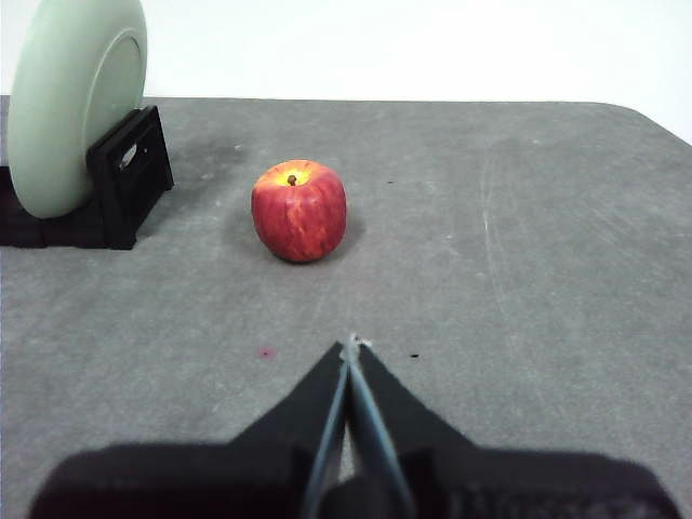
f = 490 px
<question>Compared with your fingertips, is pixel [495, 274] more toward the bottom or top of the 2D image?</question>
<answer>Top.</answer>
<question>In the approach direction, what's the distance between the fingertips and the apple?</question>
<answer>20.8 centimeters.</answer>
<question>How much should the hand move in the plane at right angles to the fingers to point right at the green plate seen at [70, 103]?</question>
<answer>Left: 17.9 centimeters, up: 5.2 centimeters.</answer>
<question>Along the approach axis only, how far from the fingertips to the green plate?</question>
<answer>20.9 centimeters.</answer>
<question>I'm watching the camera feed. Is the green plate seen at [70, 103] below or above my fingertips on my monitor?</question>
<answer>Above.</answer>
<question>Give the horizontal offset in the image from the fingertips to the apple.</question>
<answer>Left: 3.7 centimeters.</answer>
